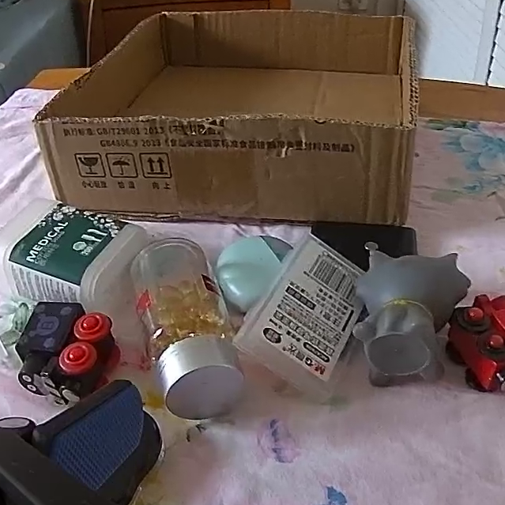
Prompt: Which one is more in the foreground, the grey figurine or the cardboard box at pixel column 284, row 123? Answer in a sentence.
Response: Of the grey figurine and the cardboard box at pixel column 284, row 123, the one in front from the camera's view is the grey figurine.

Prompt: How far are the grey figurine at pixel column 412, row 295 and the cardboard box at pixel column 284, row 123 from each other? I need it in mm. Answer in a sentence.
Response: The Euclidean distance from the grey figurine at pixel column 412, row 295 to the cardboard box at pixel column 284, row 123 measures 127 mm.

Prompt: Does the silver cap have a width larger than 59 mm? True or false?
Response: False.

